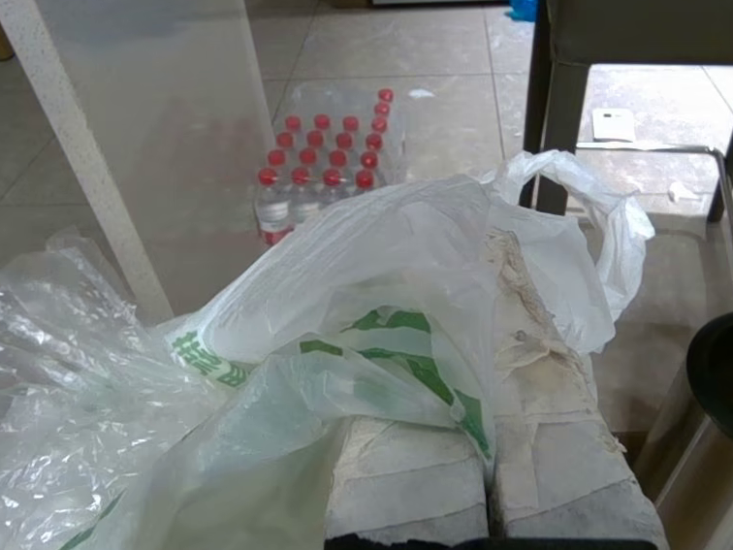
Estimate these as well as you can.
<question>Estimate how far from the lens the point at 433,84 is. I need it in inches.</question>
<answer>72.2 inches from the camera.</answer>
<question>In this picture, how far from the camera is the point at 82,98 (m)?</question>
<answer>The camera is 0.662 meters from the point at 82,98.</answer>
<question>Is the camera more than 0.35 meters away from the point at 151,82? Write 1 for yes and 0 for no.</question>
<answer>1</answer>
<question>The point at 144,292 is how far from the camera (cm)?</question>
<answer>81.7 centimeters.</answer>
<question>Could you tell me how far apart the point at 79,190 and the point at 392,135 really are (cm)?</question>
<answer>About 79.0 centimeters, straight-line.</answer>
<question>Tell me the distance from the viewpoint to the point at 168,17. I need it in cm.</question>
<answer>The point at 168,17 sits about 87.7 centimeters away.</answer>
